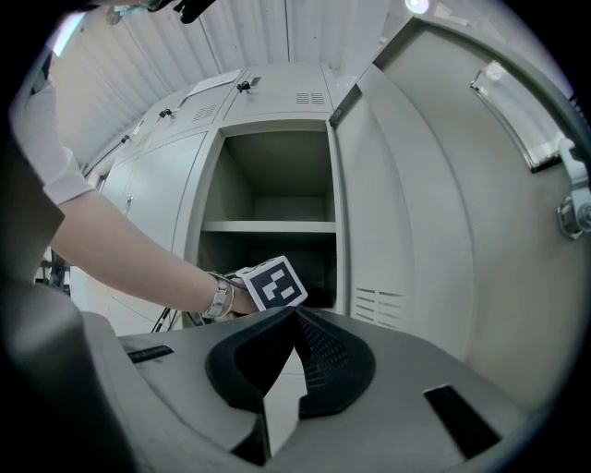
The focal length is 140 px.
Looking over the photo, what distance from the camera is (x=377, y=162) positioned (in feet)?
0.454

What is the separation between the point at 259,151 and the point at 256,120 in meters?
0.091

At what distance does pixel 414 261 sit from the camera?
8.9cm

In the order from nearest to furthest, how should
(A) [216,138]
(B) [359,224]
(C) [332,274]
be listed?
(B) [359,224] → (A) [216,138] → (C) [332,274]

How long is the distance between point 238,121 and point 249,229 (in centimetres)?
24.1

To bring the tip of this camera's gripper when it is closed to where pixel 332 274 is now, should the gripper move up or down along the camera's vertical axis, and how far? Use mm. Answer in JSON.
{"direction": "down", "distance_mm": 73}

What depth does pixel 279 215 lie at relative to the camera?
60.4cm

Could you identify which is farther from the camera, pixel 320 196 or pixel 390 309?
pixel 320 196

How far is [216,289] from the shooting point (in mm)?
161

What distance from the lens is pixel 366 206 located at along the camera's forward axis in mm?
158

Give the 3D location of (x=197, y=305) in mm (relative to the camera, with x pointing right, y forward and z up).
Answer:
(-127, 146, -90)

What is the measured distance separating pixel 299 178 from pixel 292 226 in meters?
0.292

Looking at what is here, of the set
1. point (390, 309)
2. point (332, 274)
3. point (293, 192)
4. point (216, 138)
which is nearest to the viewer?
point (390, 309)

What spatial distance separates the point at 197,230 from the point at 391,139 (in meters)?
0.301

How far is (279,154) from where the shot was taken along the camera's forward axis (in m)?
0.341

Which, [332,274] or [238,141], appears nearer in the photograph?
[238,141]

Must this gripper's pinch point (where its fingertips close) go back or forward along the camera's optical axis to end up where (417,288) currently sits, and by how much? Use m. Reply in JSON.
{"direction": "back", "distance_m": 0.024}

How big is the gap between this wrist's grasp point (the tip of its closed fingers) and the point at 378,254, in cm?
10.5

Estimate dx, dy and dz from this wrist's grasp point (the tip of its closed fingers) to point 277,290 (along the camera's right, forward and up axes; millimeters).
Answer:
(-16, 56, -14)

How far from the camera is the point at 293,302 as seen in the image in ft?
0.536

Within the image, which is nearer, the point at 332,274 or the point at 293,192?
the point at 332,274

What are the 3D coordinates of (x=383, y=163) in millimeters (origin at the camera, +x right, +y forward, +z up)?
(96, 129, 78)

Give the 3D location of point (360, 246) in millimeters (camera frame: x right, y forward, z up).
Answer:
(81, 165, -14)

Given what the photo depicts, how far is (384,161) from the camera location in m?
0.128

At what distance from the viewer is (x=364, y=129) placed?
0.509 ft

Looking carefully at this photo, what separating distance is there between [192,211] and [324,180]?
42.4 cm
